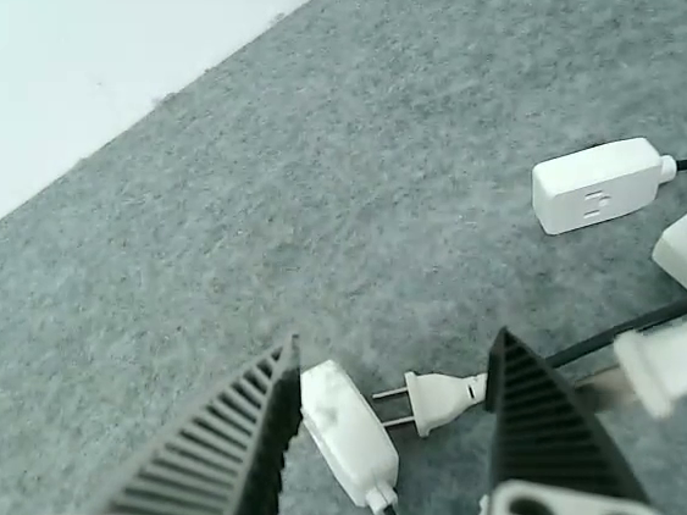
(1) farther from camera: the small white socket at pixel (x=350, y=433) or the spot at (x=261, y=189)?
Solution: the spot at (x=261, y=189)
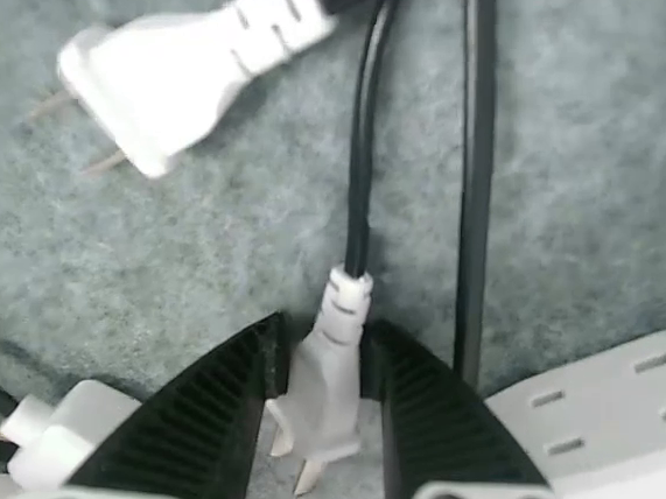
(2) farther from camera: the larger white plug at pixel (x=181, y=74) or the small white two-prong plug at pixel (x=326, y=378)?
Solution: the small white two-prong plug
